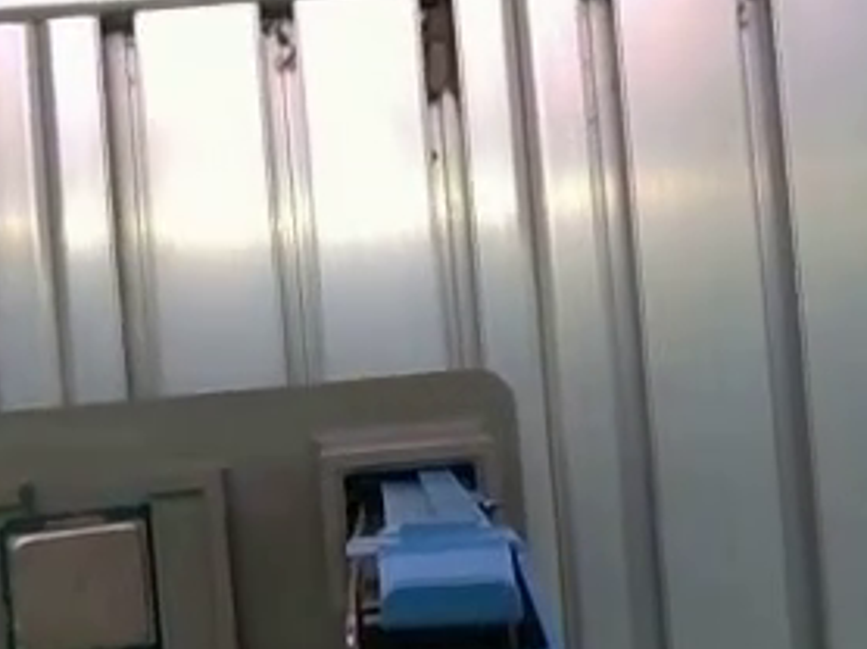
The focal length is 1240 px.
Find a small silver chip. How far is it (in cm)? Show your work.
Location: (79, 581)
Opposite edges: (11, 597), (148, 586)
Apparent span = √((148 − 11)² + (597 − 586)²) = 137 px
Physical span ≈ 3.1 cm
Distance = focal length × physical span / apparent span = 1240 × 3.1 / 137 = 28.1 cm
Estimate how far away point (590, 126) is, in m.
0.313
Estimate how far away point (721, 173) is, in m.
0.311
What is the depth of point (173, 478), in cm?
28.9
